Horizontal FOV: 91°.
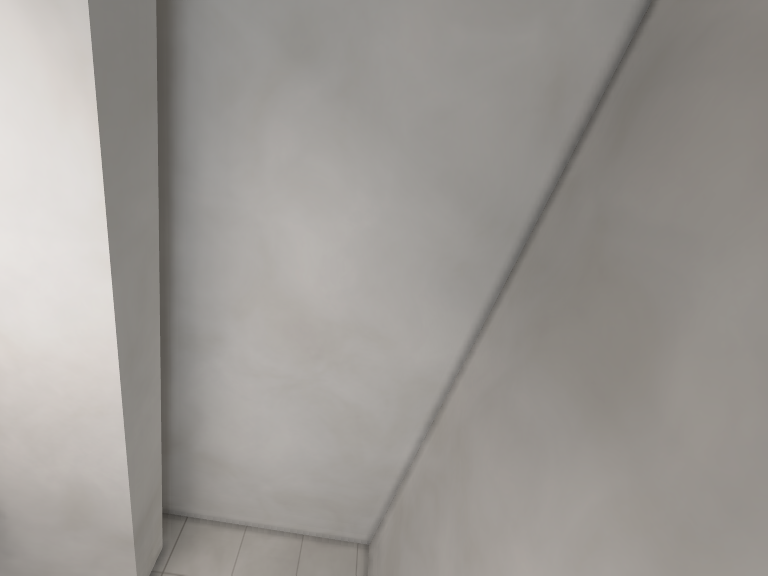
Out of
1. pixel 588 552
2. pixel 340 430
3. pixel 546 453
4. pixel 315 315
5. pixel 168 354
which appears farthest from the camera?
pixel 340 430

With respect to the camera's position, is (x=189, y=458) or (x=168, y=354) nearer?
(x=168, y=354)

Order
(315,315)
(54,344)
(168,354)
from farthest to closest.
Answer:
1. (168,354)
2. (315,315)
3. (54,344)

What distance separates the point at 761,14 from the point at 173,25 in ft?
3.74

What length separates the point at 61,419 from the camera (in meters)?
1.05

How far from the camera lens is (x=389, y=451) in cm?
166.0

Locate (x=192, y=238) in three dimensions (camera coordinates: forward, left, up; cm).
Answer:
(115.6, 58.8, 15.2)

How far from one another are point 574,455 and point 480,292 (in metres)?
0.60

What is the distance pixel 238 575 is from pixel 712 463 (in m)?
2.04

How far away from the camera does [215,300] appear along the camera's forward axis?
4.161 ft

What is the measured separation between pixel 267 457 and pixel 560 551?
4.326ft

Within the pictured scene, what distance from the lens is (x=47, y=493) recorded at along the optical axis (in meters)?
1.23

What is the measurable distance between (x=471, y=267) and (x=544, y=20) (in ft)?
2.14

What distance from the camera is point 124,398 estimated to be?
1028 mm

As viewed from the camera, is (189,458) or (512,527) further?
(189,458)

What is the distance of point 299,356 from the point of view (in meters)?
1.39

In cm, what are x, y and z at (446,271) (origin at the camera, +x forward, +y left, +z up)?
(120.9, -20.1, 5.3)

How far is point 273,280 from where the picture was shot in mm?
1228

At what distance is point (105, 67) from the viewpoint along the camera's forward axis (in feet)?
2.14

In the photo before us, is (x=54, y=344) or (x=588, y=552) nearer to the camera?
(x=588, y=552)

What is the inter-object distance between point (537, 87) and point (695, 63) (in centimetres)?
32.9

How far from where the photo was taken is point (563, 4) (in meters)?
0.86

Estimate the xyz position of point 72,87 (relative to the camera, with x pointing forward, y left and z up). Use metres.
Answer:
(0.640, 0.530, 0.341)
